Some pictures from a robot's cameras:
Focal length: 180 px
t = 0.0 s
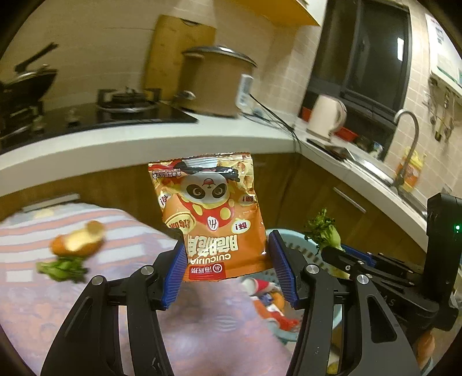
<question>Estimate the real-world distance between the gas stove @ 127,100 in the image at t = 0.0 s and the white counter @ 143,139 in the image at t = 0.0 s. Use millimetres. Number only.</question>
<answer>277</answer>
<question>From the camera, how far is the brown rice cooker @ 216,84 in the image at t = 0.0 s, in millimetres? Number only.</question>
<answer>475</answer>
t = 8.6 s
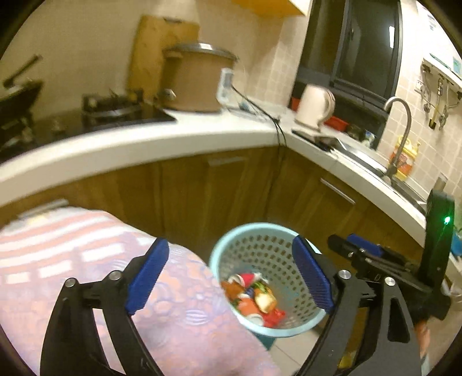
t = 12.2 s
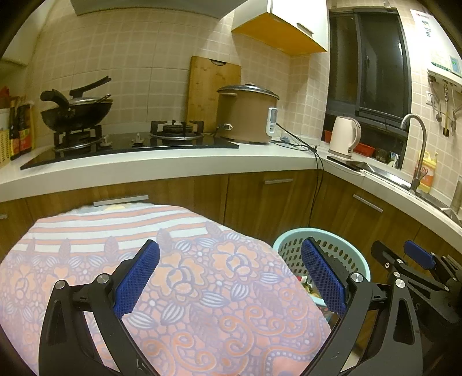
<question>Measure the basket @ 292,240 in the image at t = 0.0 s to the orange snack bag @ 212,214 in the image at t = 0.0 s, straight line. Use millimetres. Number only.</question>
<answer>357</answer>
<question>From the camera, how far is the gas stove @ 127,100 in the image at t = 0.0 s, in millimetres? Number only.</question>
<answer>410</answer>
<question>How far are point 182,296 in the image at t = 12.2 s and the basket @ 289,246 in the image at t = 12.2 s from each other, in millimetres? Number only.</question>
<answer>350</answer>
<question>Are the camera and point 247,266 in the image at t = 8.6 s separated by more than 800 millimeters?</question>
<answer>nope</answer>
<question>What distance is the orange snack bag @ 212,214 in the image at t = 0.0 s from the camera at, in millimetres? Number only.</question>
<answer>120</answer>
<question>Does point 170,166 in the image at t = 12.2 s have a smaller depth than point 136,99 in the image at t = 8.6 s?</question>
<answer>yep</answer>
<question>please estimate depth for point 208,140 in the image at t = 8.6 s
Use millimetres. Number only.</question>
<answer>407</answer>
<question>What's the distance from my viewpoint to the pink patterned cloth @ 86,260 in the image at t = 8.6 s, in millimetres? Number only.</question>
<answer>180</answer>
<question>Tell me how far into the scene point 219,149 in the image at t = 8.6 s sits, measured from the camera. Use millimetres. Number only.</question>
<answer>447</answer>
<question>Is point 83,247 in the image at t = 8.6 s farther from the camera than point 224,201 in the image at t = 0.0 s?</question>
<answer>yep</answer>
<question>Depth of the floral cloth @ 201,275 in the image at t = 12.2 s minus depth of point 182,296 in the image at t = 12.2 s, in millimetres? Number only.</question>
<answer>38</answer>
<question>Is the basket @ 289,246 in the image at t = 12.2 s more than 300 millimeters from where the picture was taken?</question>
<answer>yep</answer>
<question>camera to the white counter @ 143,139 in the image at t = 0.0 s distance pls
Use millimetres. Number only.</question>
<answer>272</answer>
